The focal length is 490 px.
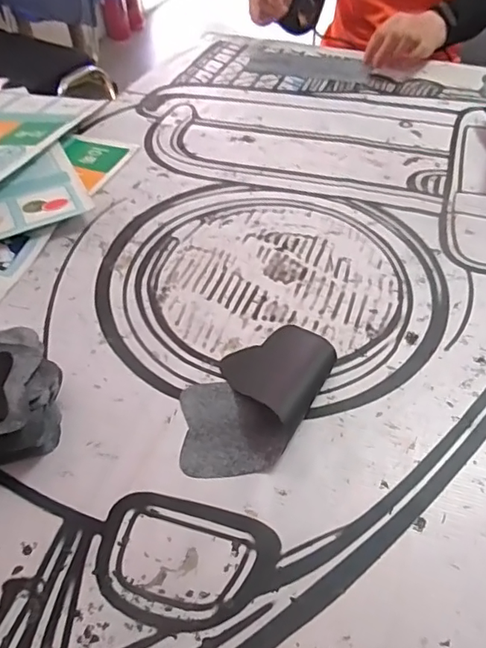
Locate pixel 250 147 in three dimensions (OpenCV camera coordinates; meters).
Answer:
(0.015, -0.246, 0.790)

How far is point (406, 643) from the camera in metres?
0.29

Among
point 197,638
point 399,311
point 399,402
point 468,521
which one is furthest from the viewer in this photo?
point 399,311

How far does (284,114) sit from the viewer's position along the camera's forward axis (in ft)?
2.79

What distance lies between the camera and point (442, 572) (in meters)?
0.32

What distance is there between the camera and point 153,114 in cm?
87.0

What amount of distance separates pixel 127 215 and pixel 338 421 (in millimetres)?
393

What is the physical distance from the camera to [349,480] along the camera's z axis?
38.0cm

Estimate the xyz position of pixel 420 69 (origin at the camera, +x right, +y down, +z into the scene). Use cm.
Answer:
(32.8, -44.4, 98.0)

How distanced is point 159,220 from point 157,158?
0.16 meters

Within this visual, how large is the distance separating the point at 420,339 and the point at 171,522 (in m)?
0.30

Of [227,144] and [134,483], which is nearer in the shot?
[134,483]

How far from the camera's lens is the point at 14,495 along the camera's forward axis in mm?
388

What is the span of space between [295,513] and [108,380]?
21.9cm

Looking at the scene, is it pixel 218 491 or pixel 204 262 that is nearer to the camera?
pixel 218 491

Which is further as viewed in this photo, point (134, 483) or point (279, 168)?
point (279, 168)

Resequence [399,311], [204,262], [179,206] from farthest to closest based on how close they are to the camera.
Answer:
1. [179,206]
2. [204,262]
3. [399,311]

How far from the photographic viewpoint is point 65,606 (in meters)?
0.32

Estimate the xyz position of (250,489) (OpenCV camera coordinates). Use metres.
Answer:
(0.007, 0.136, 0.377)

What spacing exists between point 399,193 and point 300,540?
51.1 centimetres

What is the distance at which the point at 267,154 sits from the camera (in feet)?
2.54

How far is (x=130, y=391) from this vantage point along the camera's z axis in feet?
1.51

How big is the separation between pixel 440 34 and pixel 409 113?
23.9cm
